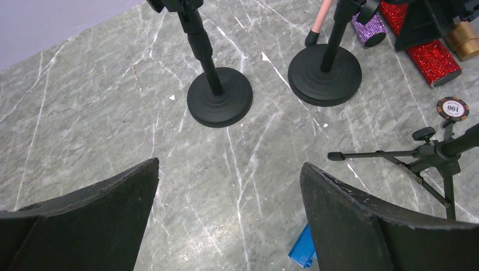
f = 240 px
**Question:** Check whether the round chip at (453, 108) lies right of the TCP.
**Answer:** Yes.

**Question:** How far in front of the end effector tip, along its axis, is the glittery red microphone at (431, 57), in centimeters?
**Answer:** 24.0 cm.

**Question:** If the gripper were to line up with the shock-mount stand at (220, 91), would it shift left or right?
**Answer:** Left.

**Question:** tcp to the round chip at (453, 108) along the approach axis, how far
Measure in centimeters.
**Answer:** 17.5 cm.

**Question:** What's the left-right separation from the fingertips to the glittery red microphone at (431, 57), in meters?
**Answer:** Right: 0.291 m.

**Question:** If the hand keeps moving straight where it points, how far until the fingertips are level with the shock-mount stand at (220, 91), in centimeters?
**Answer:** 22.0 cm.

